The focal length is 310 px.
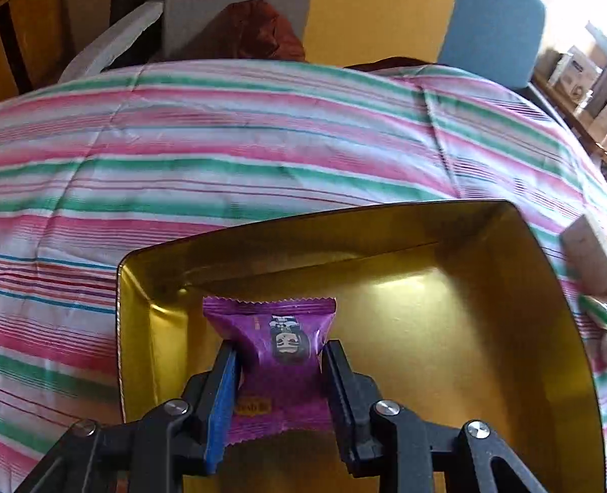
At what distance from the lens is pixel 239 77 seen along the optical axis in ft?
1.011

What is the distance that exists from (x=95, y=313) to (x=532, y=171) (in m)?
0.524

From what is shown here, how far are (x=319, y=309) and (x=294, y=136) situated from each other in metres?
0.198

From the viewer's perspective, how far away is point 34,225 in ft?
0.602

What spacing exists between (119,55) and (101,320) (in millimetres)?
625

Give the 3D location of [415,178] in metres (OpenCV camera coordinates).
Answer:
(0.105, -0.064, 0.273)

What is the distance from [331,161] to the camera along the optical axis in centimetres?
26.2

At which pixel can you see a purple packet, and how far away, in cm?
[275,342], 10.2 cm

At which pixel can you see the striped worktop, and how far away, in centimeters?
(237, 155), 24.8 centimeters

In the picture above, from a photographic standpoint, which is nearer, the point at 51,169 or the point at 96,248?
the point at 96,248

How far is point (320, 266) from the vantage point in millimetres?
207

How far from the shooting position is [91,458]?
46 millimetres

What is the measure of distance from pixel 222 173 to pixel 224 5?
68.5cm

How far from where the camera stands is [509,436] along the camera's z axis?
0.533ft

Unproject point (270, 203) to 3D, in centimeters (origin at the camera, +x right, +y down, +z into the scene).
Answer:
(-2.4, -3.2, 22.7)

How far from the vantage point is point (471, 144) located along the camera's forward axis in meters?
0.336

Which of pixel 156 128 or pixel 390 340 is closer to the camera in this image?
pixel 390 340

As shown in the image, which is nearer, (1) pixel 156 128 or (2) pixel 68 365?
(2) pixel 68 365

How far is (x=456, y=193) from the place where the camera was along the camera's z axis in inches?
11.01

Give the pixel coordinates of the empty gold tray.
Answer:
(554, 316)
